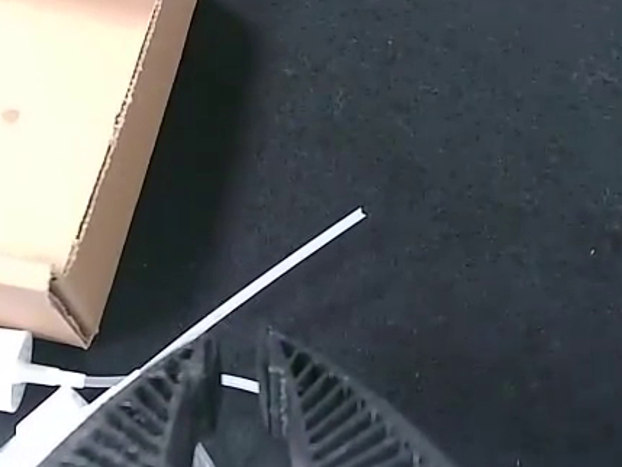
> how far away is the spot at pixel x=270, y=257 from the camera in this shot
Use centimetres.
The spot at pixel x=270, y=257 sits 21.2 centimetres from the camera.
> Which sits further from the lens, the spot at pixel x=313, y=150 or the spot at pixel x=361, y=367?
Comparing the spot at pixel x=361, y=367 with the spot at pixel x=313, y=150, the object at greater depth is the spot at pixel x=313, y=150.
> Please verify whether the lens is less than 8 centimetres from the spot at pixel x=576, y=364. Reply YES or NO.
NO.
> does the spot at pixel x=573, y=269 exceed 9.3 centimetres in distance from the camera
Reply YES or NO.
YES.
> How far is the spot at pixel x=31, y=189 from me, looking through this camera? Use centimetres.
The depth of the spot at pixel x=31, y=189 is 21.3 centimetres.
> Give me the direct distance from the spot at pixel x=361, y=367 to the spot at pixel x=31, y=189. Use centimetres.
Between the spot at pixel x=361, y=367 and the spot at pixel x=31, y=189, the distance is 12.1 centimetres.
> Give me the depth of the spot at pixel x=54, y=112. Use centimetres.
In this image, the depth of the spot at pixel x=54, y=112 is roughly 22.6 centimetres.
